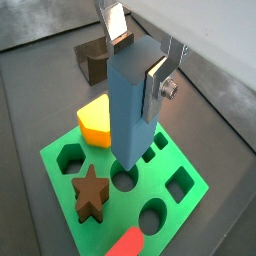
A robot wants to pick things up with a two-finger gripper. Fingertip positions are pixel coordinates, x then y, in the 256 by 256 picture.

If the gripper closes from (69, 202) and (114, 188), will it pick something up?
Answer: Yes

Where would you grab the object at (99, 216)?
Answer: [[69, 204], [115, 186]]

